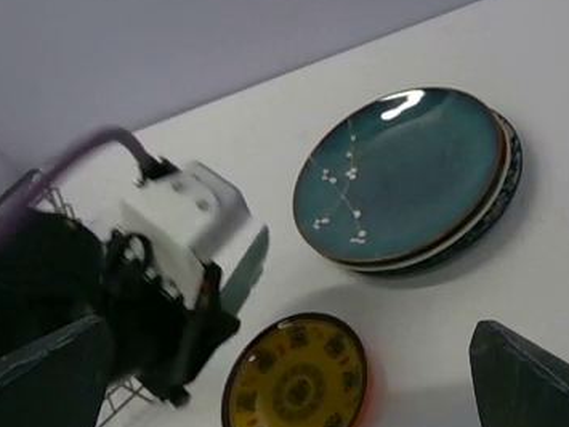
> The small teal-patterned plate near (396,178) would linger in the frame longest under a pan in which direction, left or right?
Right
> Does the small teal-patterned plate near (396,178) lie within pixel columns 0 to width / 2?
No
